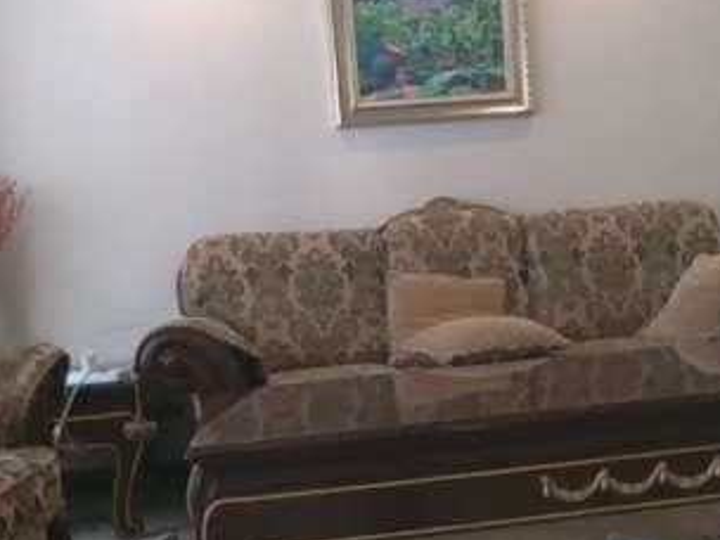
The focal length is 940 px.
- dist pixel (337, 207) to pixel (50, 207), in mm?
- 1140 millimetres
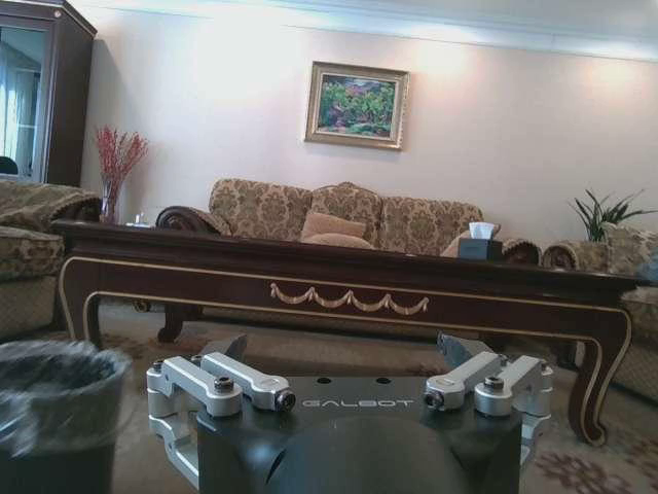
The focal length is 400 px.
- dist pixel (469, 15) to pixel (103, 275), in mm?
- 3498 millimetres
